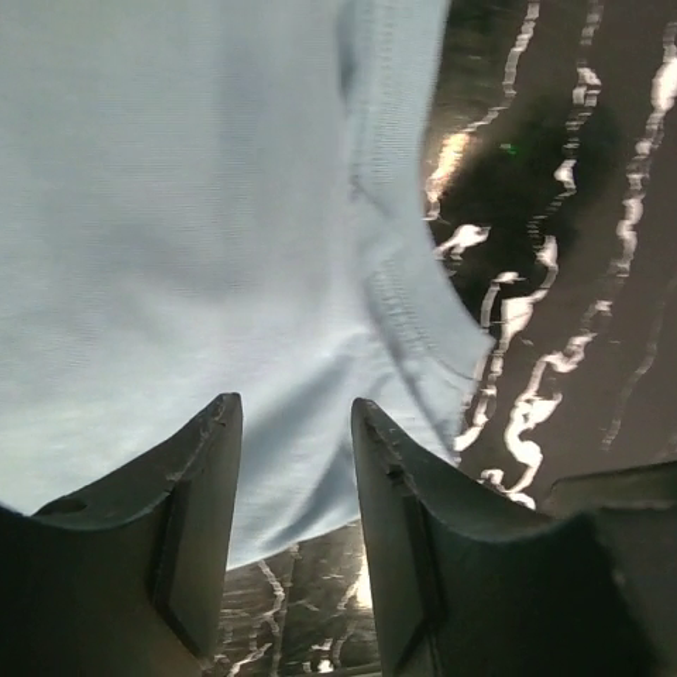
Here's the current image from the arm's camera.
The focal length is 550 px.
remaining TCP advance to the cloth at pixel (130, 210)?
Options: 4.2 cm | 6.6 cm

6.6 cm

distance left right from fingers to the cloth at pixel (130, 210)?
Options: 5.5 cm to the left | 5.5 cm to the right

5.5 cm to the left

